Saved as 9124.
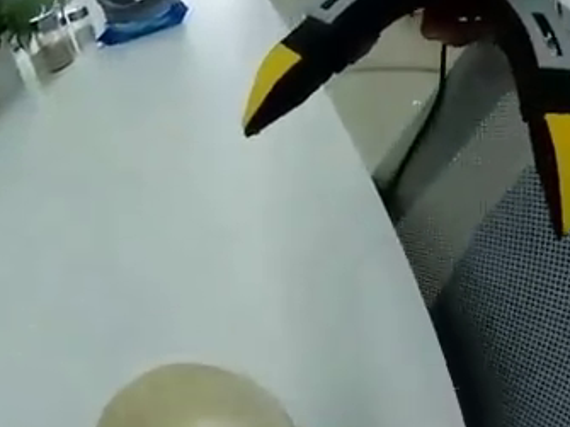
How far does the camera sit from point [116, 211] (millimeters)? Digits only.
310
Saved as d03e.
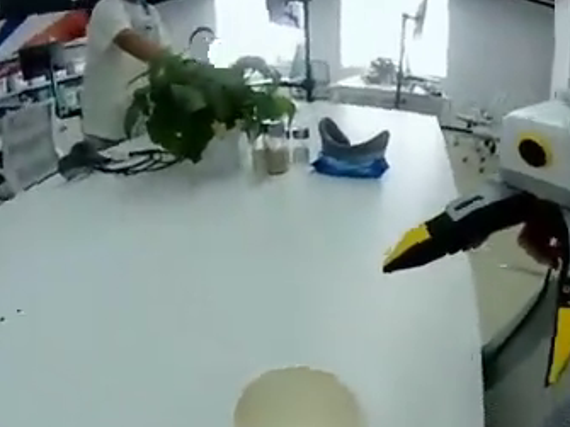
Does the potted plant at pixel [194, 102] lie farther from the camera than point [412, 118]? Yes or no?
no
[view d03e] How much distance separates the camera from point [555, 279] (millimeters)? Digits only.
284
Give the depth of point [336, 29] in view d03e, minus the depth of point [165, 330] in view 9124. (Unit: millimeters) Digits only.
5077
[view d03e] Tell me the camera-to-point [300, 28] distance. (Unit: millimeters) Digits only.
2329
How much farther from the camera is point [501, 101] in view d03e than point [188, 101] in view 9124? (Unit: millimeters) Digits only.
4182
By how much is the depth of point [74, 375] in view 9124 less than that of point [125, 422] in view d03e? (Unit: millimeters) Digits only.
52
